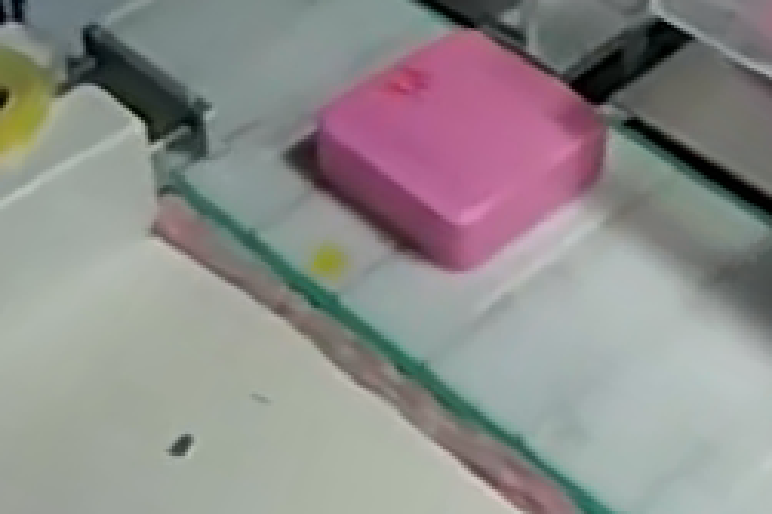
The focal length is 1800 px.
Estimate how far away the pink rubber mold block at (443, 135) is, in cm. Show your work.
Edges: (359, 210), (554, 76)
Actual span ~ 7.4 cm
Span in pixels = sqrt((554 - 359)**2 + (210 - 76)**2) = 237 px
Distance = focal length * actual span / span in pixels = 1800 * 7.4 / 237 = 56.2 cm
